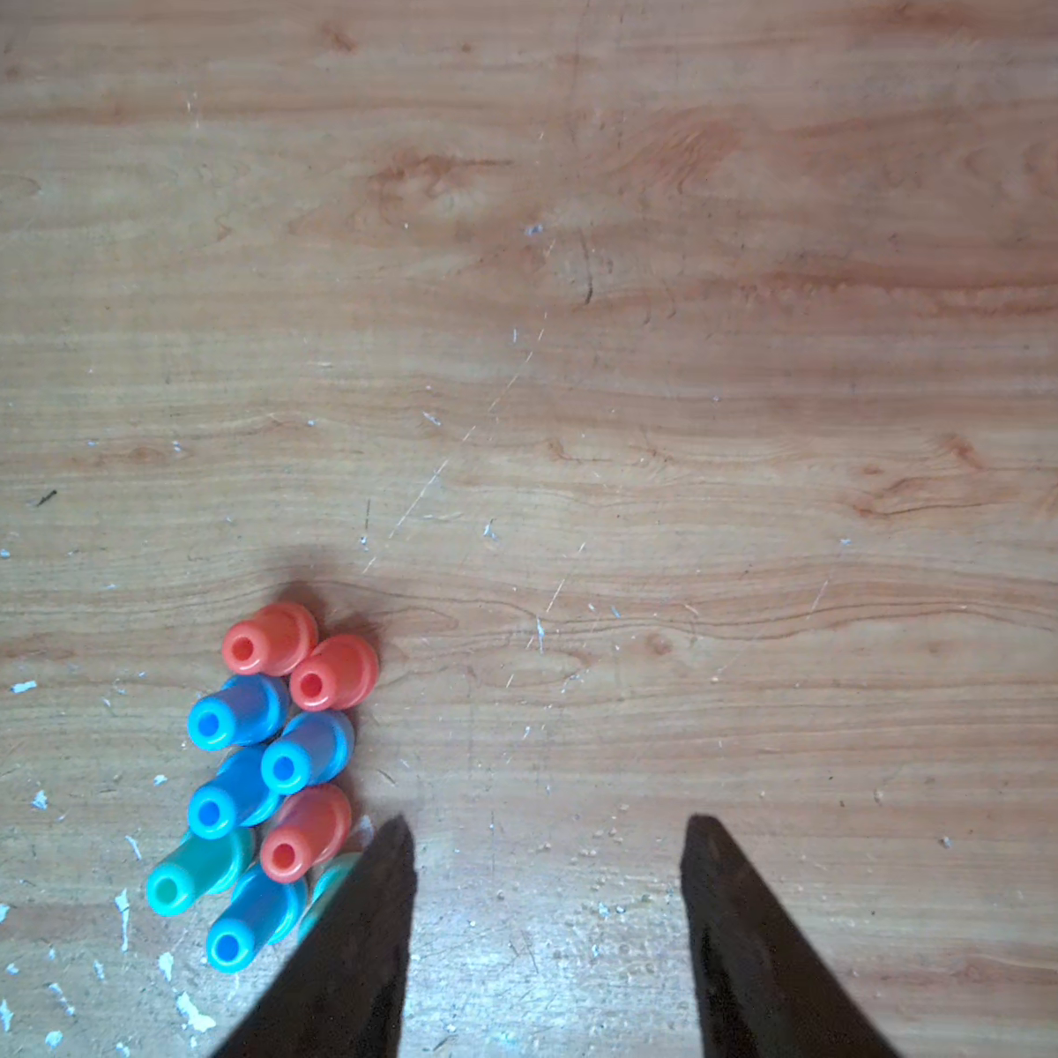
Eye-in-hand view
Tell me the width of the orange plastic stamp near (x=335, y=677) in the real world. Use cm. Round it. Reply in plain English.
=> In reality, the orange plastic stamp near (x=335, y=677) is 3 cm wide.
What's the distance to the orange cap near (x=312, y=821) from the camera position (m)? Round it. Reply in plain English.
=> The orange cap near (x=312, y=821) lies at roughly 0.21 m from the camera.
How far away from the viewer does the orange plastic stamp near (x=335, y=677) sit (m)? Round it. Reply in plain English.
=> Along the camera's viewing axis, the orange plastic stamp near (x=335, y=677) is 0.21 m out.
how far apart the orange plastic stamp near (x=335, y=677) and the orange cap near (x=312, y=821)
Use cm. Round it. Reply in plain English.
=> Going straight from the orange plastic stamp near (x=335, y=677) to the orange cap near (x=312, y=821) covers 5 cm.
